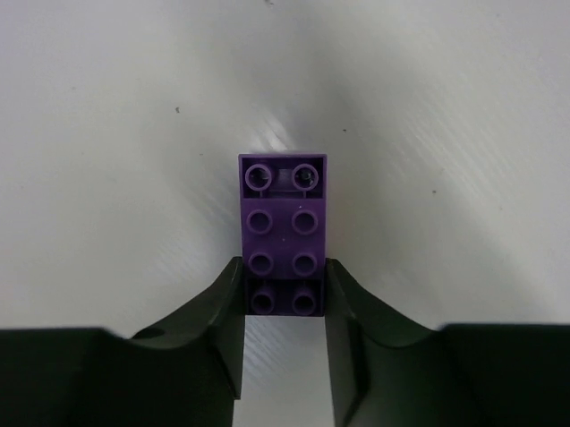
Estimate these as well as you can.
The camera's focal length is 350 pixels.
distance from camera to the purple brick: 129 millimetres
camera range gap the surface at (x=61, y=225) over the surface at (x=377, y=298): 57 millimetres
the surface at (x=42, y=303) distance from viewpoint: 165 millimetres
